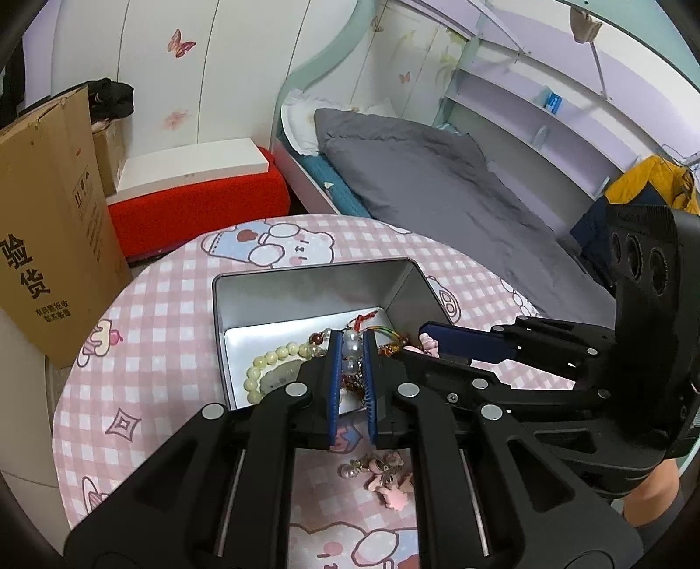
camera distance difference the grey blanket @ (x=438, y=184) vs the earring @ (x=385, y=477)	0.84 m
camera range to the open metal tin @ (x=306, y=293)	0.19 m
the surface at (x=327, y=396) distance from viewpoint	0.08 m
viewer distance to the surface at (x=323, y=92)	1.15 m
